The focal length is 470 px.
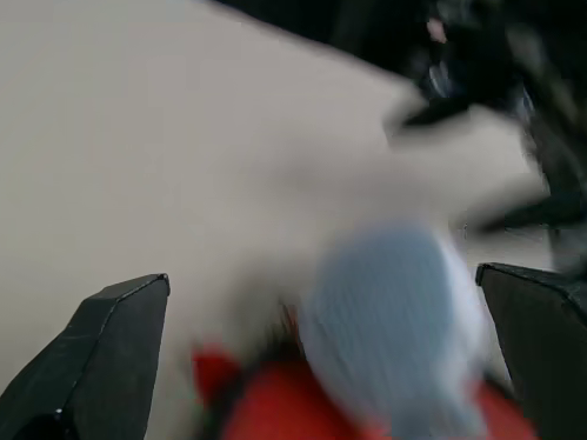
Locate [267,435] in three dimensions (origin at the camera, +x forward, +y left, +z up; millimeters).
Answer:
(178, 10, -84)

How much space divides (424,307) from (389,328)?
0.54 inches

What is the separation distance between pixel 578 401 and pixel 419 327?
3.43 inches

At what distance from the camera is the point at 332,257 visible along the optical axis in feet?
0.606

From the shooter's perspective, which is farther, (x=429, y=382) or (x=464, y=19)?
(x=464, y=19)

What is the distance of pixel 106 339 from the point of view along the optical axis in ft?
0.230

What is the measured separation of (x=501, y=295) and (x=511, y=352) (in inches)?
0.47

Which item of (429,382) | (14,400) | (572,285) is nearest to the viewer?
(14,400)

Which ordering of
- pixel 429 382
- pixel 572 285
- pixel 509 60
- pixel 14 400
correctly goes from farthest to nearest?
pixel 509 60 → pixel 429 382 → pixel 572 285 → pixel 14 400

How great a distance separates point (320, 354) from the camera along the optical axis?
0.169 meters

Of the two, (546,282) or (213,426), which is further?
(213,426)

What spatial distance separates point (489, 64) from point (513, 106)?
22 millimetres

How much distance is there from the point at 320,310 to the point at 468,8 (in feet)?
0.465

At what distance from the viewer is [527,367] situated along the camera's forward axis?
87 millimetres

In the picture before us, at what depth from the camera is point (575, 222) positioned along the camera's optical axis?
19.7 cm

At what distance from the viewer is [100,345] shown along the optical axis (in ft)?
0.222

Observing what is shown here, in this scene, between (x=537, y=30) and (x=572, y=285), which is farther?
(x=537, y=30)

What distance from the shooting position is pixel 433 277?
165mm

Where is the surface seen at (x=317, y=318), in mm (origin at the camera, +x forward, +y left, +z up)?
(173, -9, -37)

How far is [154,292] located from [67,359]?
32 millimetres

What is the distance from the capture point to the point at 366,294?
169mm

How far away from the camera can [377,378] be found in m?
0.158

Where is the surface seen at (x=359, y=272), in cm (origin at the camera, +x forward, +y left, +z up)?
(17.4, -2.5, -2.0)
